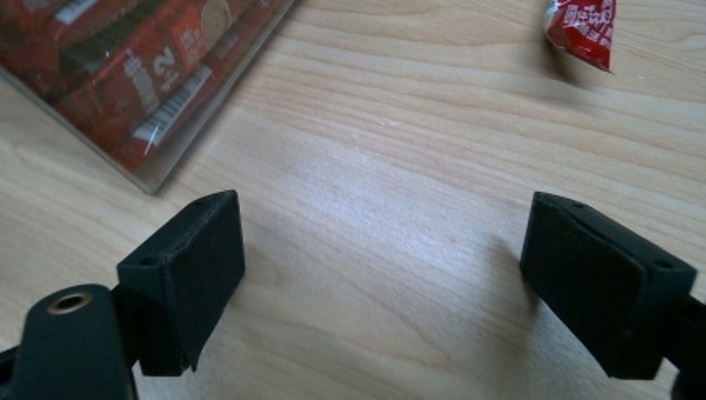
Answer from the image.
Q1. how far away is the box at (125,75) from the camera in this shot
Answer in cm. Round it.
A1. 9 centimeters

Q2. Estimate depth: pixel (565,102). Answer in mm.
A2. 130 millimeters

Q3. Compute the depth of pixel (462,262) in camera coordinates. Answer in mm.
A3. 103 millimeters

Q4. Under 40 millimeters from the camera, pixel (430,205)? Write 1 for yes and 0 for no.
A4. 0

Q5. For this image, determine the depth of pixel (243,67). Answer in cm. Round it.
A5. 13 centimeters

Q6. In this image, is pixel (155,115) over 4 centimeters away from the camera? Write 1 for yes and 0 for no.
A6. 1

